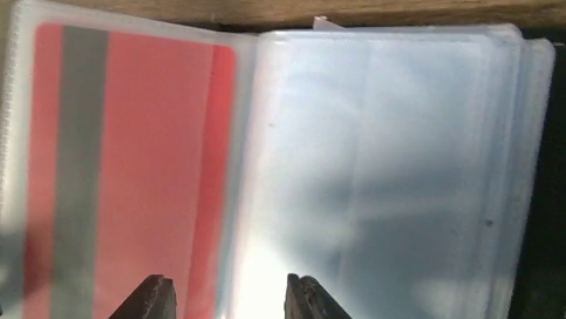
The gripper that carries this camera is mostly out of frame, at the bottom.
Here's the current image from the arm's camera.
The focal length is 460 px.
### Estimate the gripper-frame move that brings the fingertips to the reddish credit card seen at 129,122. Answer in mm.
26 left, 25 up and 38 forward

